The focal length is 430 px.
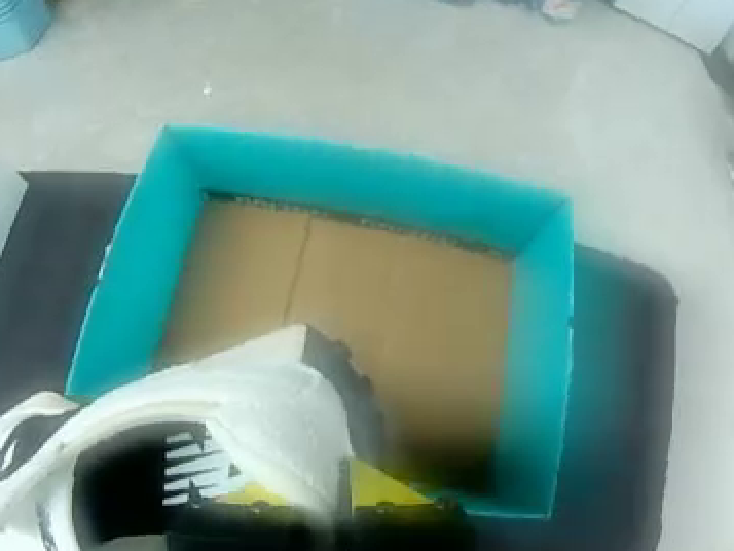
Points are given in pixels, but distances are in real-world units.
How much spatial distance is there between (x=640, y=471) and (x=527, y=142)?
1343 millimetres

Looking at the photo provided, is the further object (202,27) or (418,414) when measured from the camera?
(202,27)

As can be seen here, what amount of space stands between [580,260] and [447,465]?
31.2 cm

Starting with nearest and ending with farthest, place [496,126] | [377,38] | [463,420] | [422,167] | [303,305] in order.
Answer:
[422,167] → [463,420] → [303,305] → [496,126] → [377,38]

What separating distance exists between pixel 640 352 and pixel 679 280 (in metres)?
1.220

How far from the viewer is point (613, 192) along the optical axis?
147.5cm

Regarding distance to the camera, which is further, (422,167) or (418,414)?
(418,414)

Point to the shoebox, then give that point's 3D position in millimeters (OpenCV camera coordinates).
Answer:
(334,184), at (-33, -94, 440)

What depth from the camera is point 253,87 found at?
157.0 cm

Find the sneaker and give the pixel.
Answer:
[128,492]

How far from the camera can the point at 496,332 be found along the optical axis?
1.575 feet

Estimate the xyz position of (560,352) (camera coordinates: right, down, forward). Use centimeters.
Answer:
(16.6, 6.3, 34.1)

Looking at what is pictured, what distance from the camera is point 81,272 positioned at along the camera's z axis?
19.02 inches

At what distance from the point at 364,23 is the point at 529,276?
171.5 centimetres

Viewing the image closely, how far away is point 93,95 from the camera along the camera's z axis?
61.53 inches

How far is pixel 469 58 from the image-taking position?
5.469ft

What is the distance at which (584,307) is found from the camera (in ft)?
1.651

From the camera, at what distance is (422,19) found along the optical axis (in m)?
1.749

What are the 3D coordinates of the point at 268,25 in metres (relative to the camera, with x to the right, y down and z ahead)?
(-0.423, -1.146, 1.710)
